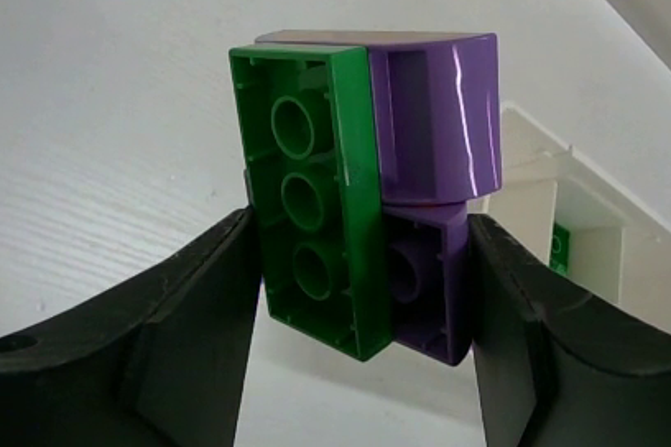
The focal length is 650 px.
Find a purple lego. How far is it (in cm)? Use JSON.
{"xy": [430, 285], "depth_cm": 12.8}
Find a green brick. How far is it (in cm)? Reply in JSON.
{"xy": [305, 97], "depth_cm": 12.1}
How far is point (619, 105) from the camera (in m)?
0.65
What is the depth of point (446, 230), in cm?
12.1
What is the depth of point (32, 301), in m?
0.26
